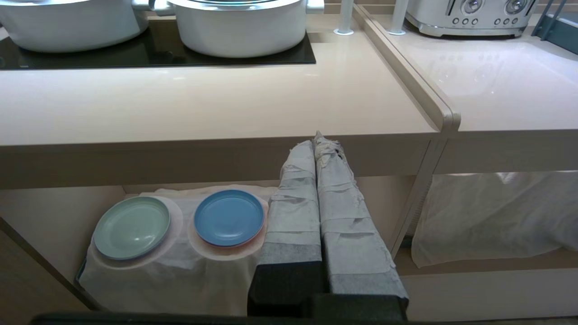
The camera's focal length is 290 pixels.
the mint-green plate at [132, 226] distance from lens = 80.8 cm
how much farther the blue plate at [229, 218] is than the spot at pixel [203, 112] = 33.7 cm
the spot at pixel [426, 267] distance from viewpoint = 81.1 cm
depth at the spot at pixel [12, 138] = 43.9 cm
